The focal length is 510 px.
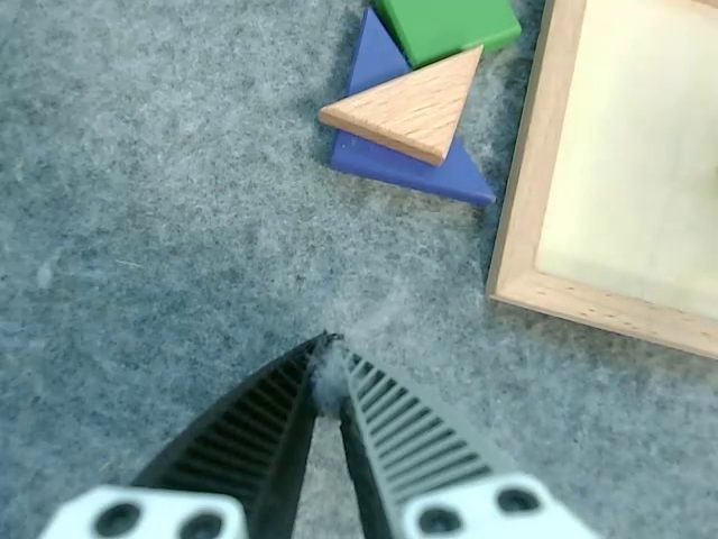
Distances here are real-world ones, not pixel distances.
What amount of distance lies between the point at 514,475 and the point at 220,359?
0.084 metres

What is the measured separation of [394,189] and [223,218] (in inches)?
1.93

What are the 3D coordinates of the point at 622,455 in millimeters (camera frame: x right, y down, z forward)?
(73, 51, 141)

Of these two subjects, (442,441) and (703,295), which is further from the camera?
(703,295)

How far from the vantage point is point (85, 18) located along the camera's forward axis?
0.478ft

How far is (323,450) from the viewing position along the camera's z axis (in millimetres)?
135

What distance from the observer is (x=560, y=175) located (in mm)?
149

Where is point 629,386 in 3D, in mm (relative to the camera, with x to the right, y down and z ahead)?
(77, 33, 145)

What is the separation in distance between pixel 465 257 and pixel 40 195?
118 mm

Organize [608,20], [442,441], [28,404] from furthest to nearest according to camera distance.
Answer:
[608,20] → [28,404] → [442,441]

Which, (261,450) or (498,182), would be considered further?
(498,182)

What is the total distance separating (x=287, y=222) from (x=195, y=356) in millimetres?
44

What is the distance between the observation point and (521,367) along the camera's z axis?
142mm

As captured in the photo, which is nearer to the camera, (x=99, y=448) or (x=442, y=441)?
(x=442, y=441)

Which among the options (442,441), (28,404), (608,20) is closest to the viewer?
(442,441)

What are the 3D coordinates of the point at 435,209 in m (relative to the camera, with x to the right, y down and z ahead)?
(0.023, -0.018, 0.147)

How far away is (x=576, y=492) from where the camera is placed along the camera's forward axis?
13.9cm

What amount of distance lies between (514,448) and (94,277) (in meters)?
0.122

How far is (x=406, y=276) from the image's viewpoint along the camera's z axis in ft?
0.470

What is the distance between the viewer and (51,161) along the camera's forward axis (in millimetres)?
139

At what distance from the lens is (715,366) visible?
148mm

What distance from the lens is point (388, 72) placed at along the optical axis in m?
0.142

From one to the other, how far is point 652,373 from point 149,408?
0.139m
